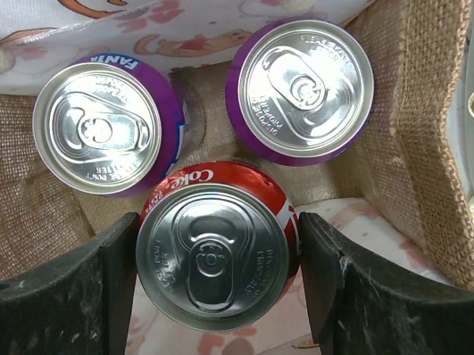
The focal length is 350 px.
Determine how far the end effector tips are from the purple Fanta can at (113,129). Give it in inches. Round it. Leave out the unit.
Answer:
2
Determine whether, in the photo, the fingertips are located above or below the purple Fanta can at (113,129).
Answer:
Below.
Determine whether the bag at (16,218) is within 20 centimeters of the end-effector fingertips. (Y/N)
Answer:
Y.
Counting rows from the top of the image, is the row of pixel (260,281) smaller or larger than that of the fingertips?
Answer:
Larger.
